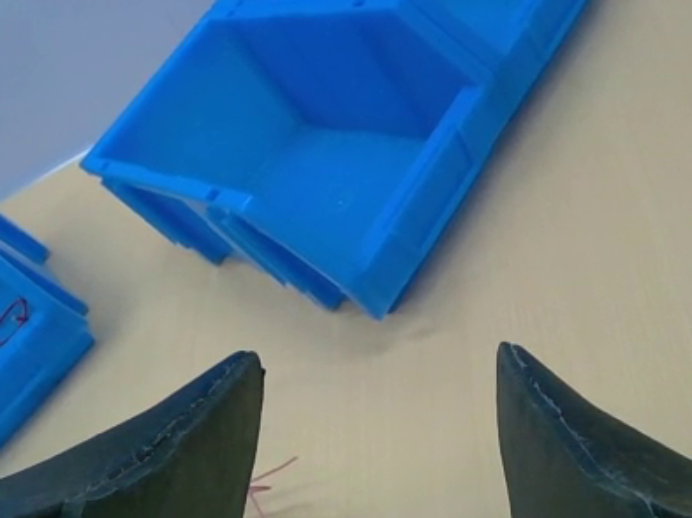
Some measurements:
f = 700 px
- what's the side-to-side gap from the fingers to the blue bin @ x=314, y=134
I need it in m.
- I'd say 0.062 metres left.
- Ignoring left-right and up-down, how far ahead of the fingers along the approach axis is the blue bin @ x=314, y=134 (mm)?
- Around 359 millimetres forward.
